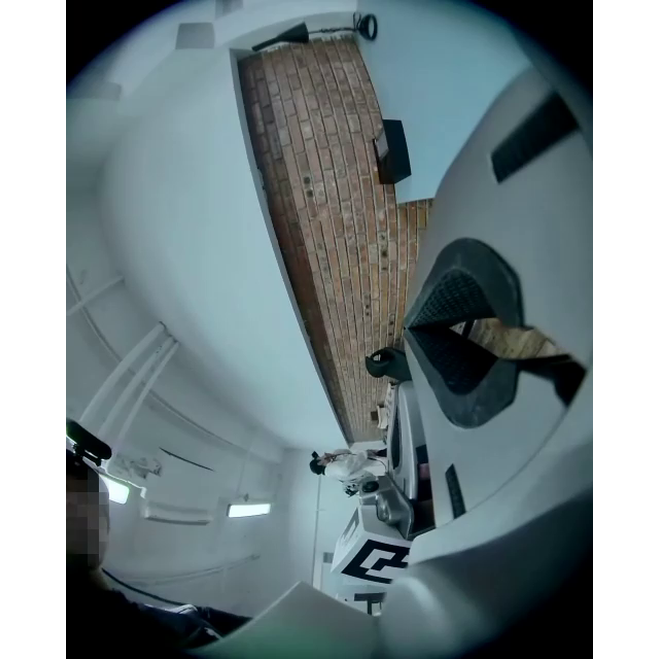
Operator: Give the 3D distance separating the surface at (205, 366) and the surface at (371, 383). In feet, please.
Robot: 5.9 feet
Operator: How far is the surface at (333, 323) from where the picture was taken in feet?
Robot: 3.8 feet
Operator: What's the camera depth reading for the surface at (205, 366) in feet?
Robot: 4.5 feet
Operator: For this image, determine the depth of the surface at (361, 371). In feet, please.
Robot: 4.8 feet
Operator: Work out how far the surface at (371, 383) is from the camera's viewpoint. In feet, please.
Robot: 5.3 feet
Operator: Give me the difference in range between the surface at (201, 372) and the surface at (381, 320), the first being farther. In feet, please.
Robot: 1.1 feet
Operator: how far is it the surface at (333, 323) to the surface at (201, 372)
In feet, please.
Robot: 5.3 feet
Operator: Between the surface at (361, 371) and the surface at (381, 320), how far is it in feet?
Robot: 2.0 feet
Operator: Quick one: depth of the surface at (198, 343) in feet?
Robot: 3.8 feet
